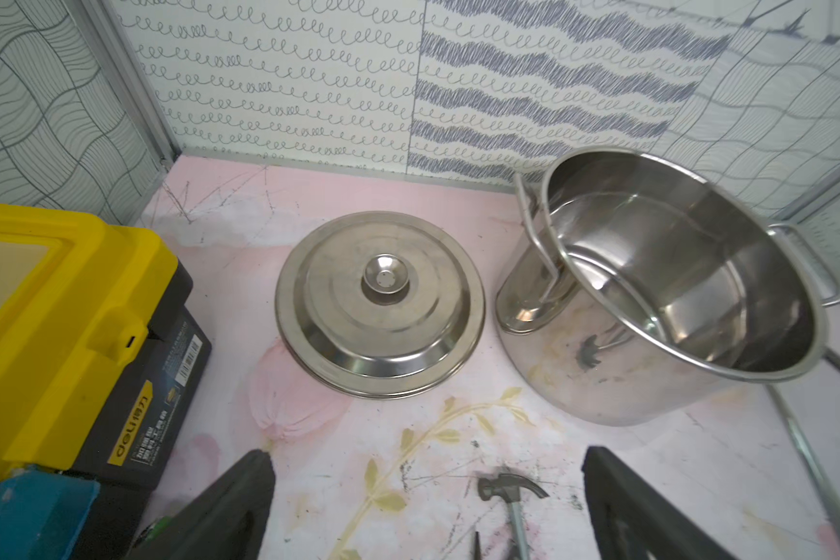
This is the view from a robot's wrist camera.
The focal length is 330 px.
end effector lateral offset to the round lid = Left: 5.7 cm.
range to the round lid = 39.3 cm.
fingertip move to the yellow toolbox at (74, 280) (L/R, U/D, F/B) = Left: 20.6 cm, then up: 0.3 cm, then forward: 10.8 cm.
